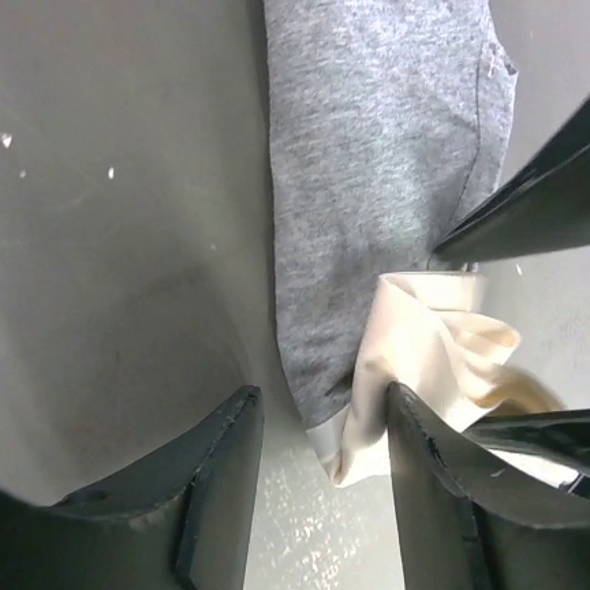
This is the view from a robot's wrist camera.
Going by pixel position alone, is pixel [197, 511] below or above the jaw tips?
In the photo, pixel [197, 511] is below the jaw tips.
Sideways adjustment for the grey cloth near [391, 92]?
Probably 0.019 m right.
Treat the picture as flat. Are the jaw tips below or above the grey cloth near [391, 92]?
The jaw tips appear below the grey cloth near [391, 92] in the picture.
